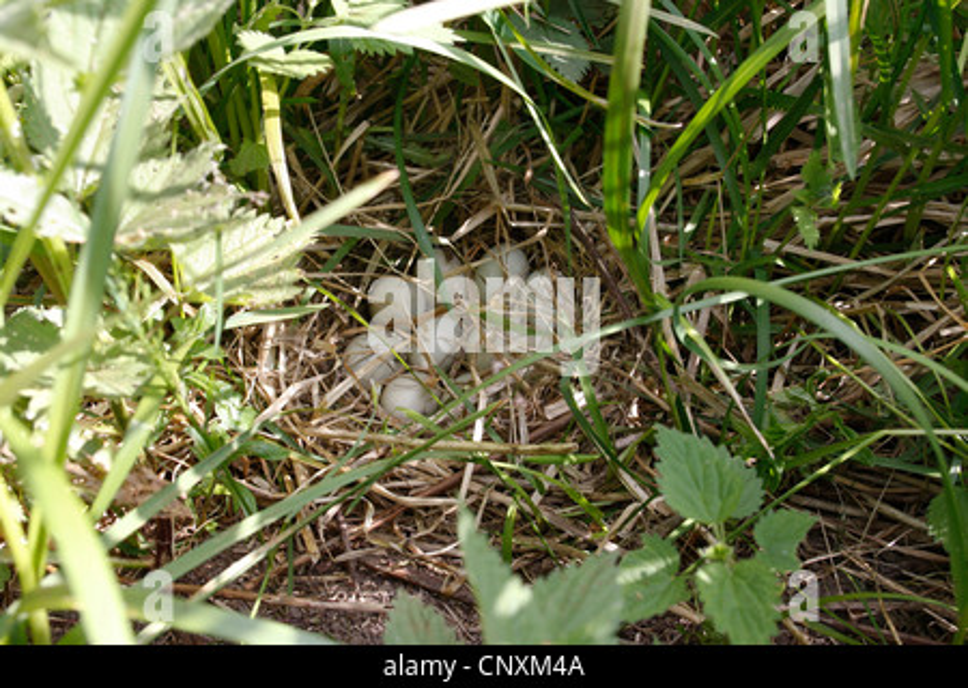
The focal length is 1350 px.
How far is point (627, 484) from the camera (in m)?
0.891
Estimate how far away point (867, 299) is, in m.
0.960
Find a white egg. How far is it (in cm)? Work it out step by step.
Location: (439, 340)
Endpoints: (416, 364), (463, 317)
Apparent size = √((463 − 416)² + (364 − 317)²) = 66 px
True size ≈ 5.0 cm
Distance = focal length × true size / apparent size = 1350 × 5.0 / 66 = 102.3 cm
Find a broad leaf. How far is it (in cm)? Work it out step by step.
Location: (543, 600)
Endpoints: (467, 575), (620, 620)
Apparent size = √((620 − 467)² + (620 − 575)²) = 159 px
True size ≈ 7.7 cm
Distance = focal length × true size / apparent size = 1350 × 7.7 / 159 = 65.4 cm
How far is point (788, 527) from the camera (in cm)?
75.7
